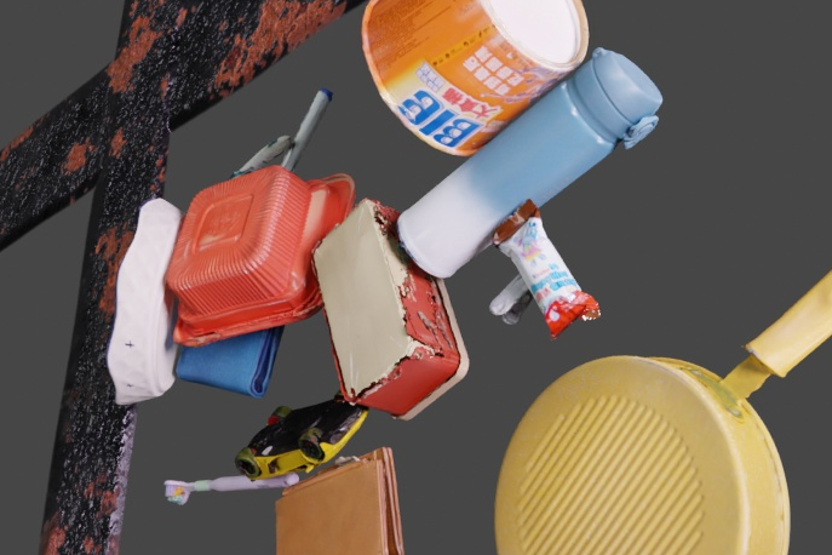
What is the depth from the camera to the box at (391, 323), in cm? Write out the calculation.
Opposite edges: (352, 209), (419, 413)
Real size parallel to the image plane: about 17.3 cm
Size in pixels = sqrt((419 - 352)^2 + (413 - 209)^2) = 215 px
Focal length: about 1110 px
Depth = focal length * real size / size in pixels = 1110 * 17.3 / 215 = 89.3 cm
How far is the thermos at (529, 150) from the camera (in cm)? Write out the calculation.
Opposite edges: (415, 263), (644, 73)
Real size parallel to the image plane: about 22.2 cm
Size in pixels = sqrt((644 - 415)^2 + (263 - 73)^2) = 298 px
Depth = focal length * real size / size in pixels = 1110 * 22.2 / 298 = 82.7 cm
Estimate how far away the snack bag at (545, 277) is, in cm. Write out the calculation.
Opposite edges: (521, 204), (594, 319)
Real size parallel to the image plane: about 9.8 cm
Size in pixels = sqrt((594 - 521)^2 + (319 - 204)^2) = 136 px
Depth = focal length * real size / size in pixels = 1110 * 9.8 / 136 = 80.0 cm
